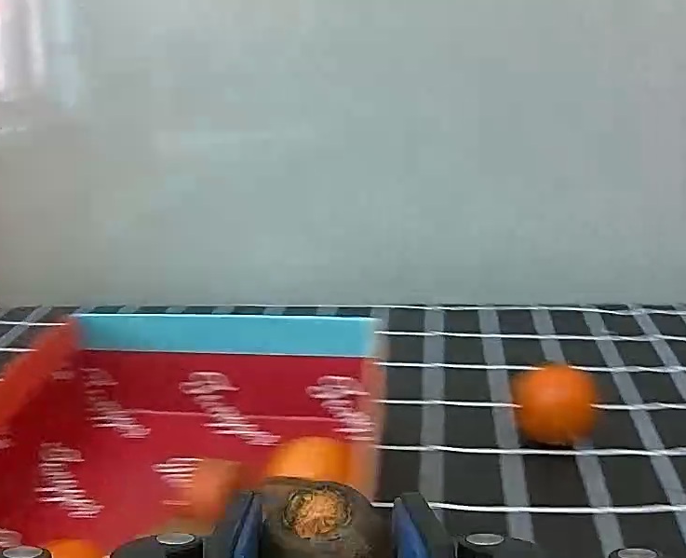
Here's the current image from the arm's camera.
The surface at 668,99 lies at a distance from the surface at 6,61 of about 21.5 in.
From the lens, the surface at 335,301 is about 22.4 in away.
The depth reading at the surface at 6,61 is 21.0 in.
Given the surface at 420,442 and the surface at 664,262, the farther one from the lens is the surface at 664,262.
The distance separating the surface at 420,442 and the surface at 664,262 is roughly 12.1 in.
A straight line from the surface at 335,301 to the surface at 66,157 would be 10.2 in long.
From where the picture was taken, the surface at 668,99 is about 19.4 in away.
